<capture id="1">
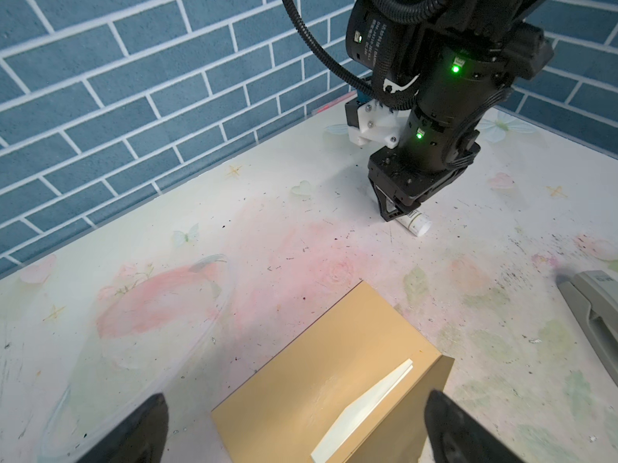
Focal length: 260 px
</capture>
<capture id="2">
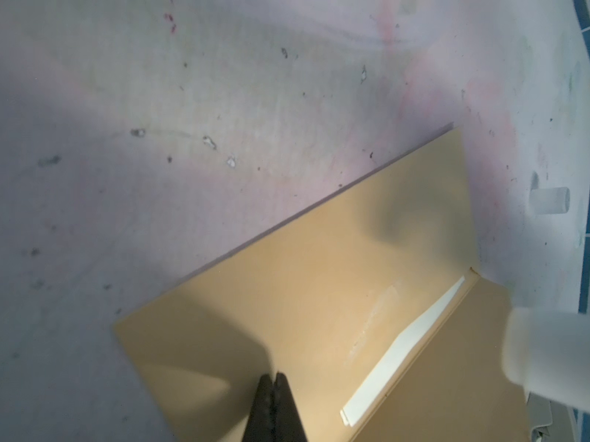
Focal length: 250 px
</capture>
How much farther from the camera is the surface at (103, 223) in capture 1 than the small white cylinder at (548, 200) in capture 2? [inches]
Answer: 6.3 in
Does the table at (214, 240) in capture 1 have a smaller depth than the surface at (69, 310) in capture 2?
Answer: no
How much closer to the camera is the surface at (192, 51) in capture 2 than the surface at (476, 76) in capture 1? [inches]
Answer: 4.7 in
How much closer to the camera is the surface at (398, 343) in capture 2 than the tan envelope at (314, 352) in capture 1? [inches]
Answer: 5.3 in
